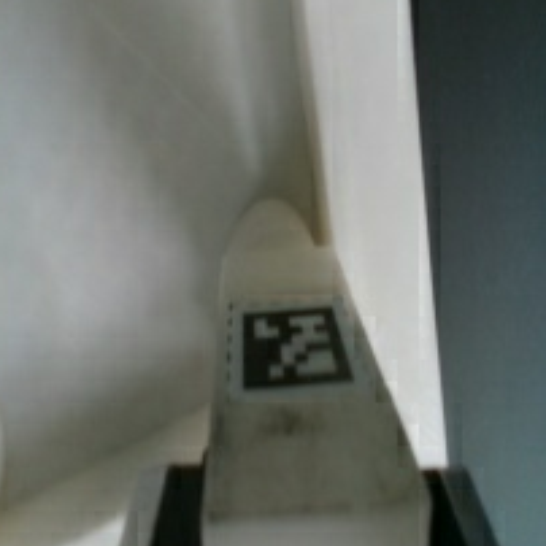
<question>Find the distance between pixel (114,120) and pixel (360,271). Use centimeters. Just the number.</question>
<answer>8.0</answer>
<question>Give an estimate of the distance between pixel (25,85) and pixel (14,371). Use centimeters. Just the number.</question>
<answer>5.4</answer>
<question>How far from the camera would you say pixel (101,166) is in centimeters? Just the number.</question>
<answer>13.6</answer>
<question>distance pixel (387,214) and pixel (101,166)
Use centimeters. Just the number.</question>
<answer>8.9</answer>
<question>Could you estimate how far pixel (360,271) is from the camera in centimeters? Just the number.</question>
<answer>12.2</answer>
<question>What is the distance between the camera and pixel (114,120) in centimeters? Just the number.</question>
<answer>13.4</answer>
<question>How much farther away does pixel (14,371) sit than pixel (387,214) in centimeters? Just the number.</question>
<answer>2.5</answer>
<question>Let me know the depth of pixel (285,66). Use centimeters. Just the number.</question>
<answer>13.6</answer>
